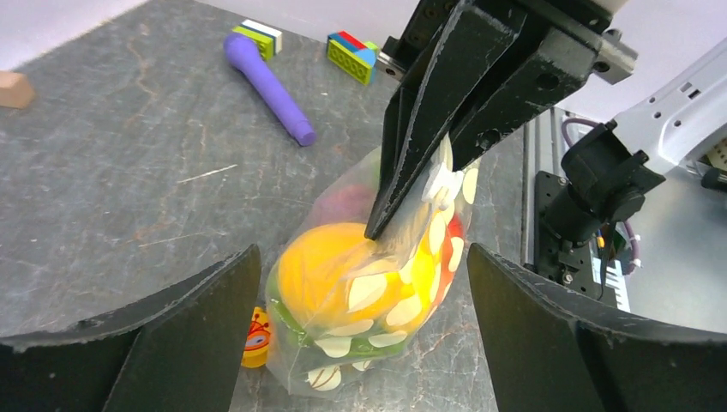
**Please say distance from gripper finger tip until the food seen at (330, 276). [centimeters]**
6.1cm

